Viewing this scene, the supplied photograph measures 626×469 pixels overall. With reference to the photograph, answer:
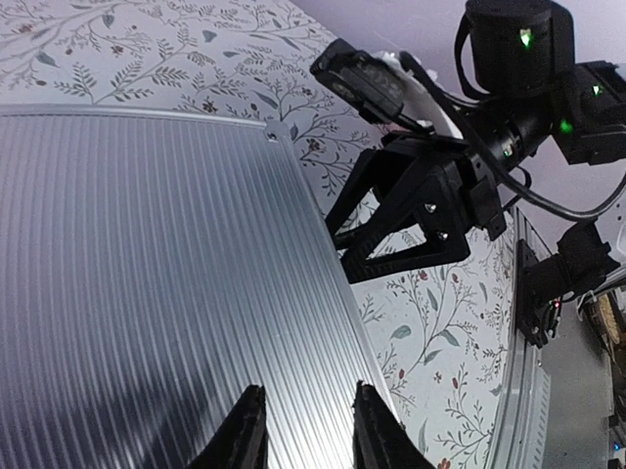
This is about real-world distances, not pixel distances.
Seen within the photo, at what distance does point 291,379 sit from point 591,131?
0.246 meters

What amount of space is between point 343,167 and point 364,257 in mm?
158

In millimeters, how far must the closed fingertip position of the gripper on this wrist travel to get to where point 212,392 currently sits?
39

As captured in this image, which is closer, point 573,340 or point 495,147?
point 495,147

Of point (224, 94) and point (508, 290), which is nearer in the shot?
point (224, 94)

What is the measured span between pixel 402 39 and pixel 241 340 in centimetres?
59.4

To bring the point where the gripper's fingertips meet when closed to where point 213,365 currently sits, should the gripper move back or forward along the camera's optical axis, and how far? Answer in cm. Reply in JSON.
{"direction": "forward", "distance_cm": 2.0}

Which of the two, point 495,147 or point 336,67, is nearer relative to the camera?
point 336,67

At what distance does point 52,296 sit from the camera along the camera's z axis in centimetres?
9.2

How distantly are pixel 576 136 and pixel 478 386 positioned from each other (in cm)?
24.1

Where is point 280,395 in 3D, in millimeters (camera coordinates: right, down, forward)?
(-12, 65, 121)

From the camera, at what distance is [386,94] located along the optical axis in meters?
0.169

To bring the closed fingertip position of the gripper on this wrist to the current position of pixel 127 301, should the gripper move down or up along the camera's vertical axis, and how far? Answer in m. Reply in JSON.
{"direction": "up", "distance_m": 0.026}

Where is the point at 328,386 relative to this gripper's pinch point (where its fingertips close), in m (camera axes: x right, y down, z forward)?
(0.007, 0.016, 0.040)

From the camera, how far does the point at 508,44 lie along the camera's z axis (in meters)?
0.152

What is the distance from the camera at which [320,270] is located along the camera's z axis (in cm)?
16.4

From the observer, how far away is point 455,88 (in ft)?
1.753

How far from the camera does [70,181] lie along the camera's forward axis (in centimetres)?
11.5

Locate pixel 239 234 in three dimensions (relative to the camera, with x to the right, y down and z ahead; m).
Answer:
(-0.032, 0.002, 0.149)

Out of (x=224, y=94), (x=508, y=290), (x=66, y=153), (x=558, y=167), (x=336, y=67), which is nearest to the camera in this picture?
(x=66, y=153)

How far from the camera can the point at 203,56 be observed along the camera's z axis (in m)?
0.303

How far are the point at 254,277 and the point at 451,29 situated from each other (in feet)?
1.861

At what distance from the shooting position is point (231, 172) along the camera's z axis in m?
0.164

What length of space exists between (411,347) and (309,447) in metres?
0.163

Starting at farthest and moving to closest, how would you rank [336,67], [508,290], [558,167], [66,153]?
[558,167], [508,290], [336,67], [66,153]

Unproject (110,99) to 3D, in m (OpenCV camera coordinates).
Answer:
(-0.158, -0.104, 0.218)

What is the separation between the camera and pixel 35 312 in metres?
0.086
